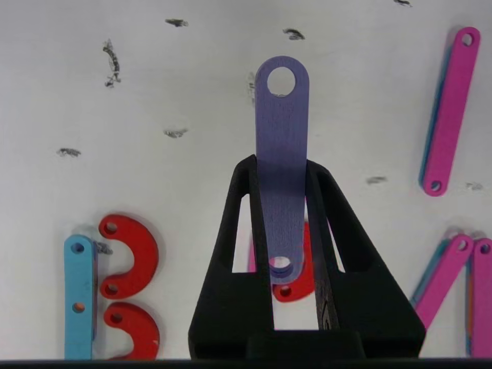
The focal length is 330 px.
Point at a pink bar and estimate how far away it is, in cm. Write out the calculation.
Location: (455, 88)
Edges: (431, 196), (469, 27)
Span in pixels = √((469 - 431)² + (196 - 27)²) = 173 px
Real span ≈ 13.1 cm
Depth = focal length × real span / span in pixels = 330 × 13.1 / 173 = 25.0 cm
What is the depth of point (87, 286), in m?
0.252
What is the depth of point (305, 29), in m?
0.248
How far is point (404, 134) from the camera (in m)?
0.269
